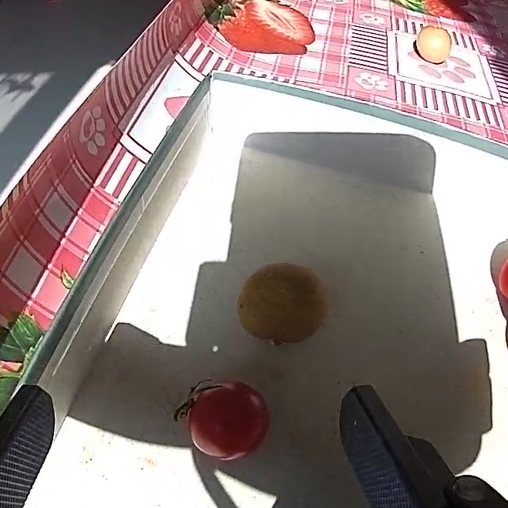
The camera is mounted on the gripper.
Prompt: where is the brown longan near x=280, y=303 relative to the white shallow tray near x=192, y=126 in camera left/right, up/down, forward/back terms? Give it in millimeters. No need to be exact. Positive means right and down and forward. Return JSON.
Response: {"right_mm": 27, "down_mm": 67, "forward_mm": -45}

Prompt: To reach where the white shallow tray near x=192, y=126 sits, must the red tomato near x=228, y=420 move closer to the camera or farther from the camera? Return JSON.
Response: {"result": "farther"}

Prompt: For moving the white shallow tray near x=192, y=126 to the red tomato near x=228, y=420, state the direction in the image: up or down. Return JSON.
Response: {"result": "down"}

